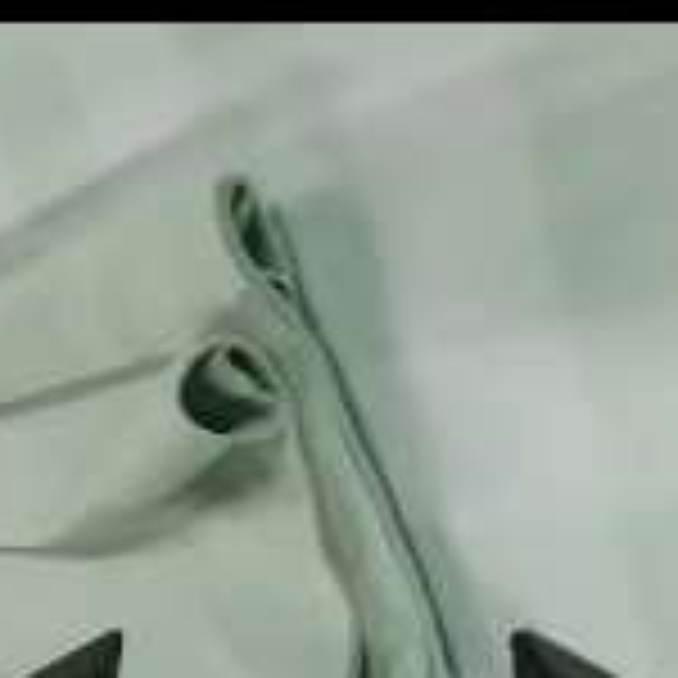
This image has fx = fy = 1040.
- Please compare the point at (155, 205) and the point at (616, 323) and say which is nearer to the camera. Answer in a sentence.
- Of the two, the point at (155, 205) and the point at (616, 323), the one nearest the camera is the point at (616, 323).
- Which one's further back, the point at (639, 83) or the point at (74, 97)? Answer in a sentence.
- For the point at (639, 83) versus the point at (74, 97), the deeper object is the point at (74, 97).
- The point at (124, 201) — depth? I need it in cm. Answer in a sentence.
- The camera depth at the point at (124, 201) is 27.8 cm.
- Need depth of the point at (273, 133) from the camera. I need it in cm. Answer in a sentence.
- Looking through the camera, the point at (273, 133) is about 23.9 cm away.
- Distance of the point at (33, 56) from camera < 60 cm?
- Yes.
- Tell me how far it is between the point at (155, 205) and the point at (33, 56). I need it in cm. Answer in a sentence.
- Measured in 3D, the distance from the point at (155, 205) to the point at (33, 56) is 5.3 cm.
